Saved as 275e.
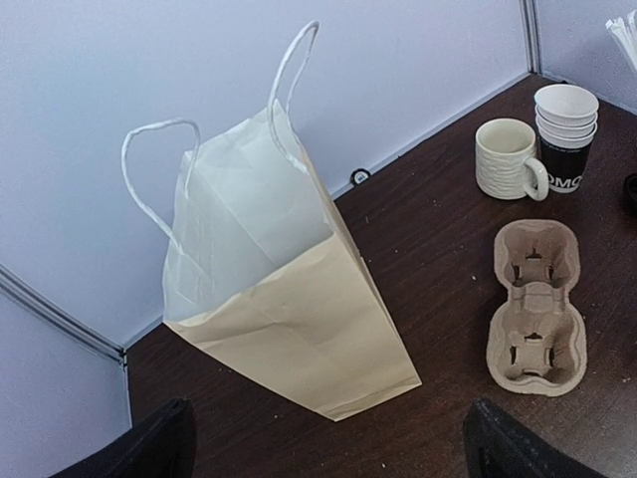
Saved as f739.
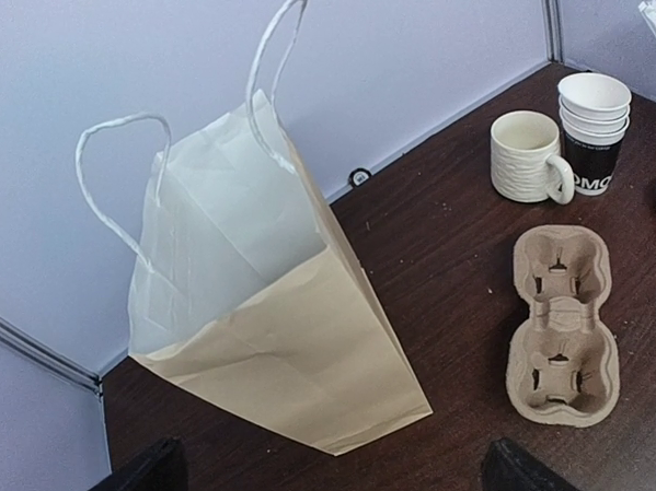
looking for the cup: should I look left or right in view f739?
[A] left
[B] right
B
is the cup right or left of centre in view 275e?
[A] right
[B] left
A
